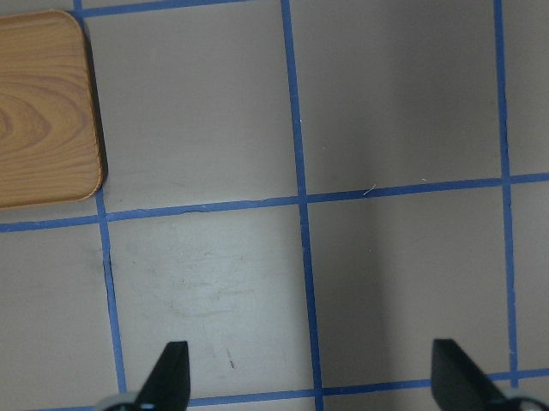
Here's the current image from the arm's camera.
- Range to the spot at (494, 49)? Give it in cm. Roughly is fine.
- approximately 46 cm
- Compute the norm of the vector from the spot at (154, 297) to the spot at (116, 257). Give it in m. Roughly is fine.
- approximately 0.07 m
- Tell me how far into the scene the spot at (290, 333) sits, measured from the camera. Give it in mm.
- approximately 487 mm
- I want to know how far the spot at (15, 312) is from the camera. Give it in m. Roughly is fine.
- approximately 0.49 m
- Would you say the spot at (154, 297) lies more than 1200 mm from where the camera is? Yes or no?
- no
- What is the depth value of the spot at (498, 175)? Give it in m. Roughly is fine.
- approximately 0.47 m
